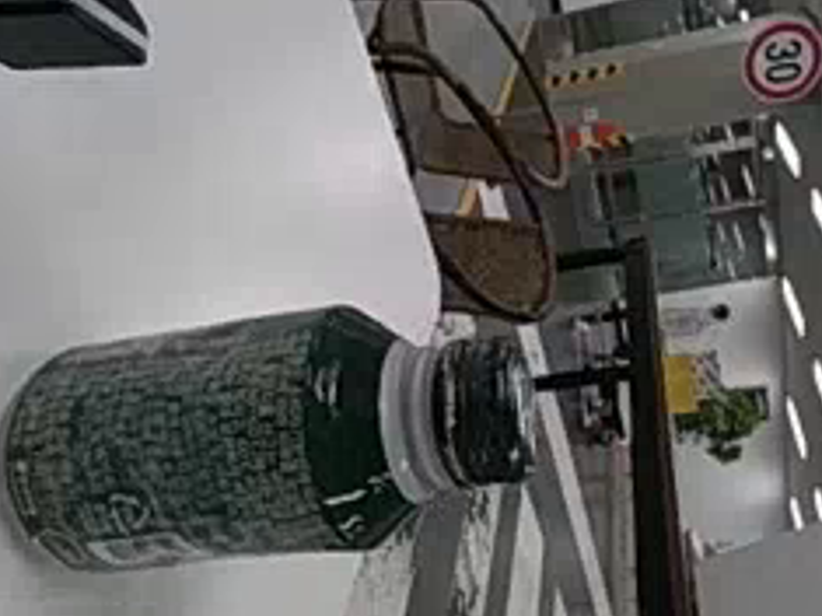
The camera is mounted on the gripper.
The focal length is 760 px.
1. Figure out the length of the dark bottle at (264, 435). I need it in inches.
My estimate is 5.3 inches.
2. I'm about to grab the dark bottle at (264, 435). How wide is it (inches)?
Looks like 2.3 inches.
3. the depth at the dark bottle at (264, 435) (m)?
That's 0.177 metres.
